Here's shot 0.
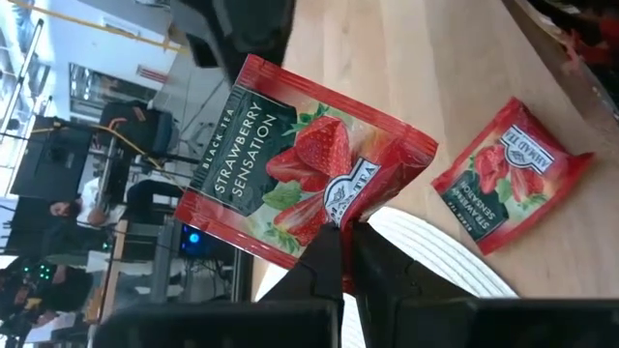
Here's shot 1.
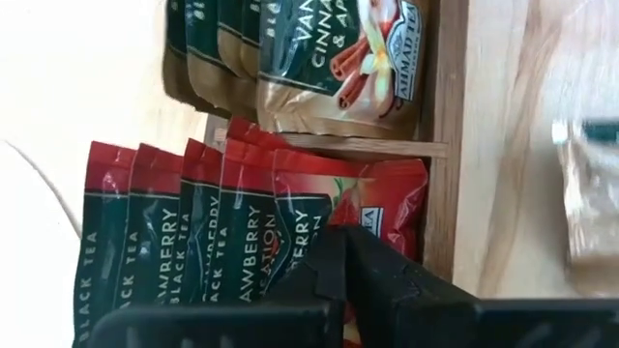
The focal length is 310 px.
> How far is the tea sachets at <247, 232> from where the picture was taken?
approximately 9 cm
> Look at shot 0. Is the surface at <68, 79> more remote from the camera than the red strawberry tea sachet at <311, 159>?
yep
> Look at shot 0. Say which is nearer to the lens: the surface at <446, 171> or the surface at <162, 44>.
the surface at <446, 171>
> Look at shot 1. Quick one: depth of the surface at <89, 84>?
approximately 14 cm
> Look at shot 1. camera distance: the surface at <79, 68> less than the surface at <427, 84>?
nope
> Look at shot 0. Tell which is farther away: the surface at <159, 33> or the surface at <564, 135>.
the surface at <159, 33>
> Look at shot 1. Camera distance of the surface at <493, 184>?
approximately 11 cm
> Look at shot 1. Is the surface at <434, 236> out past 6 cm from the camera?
yep
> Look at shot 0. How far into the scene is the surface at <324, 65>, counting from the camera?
approximately 38 cm
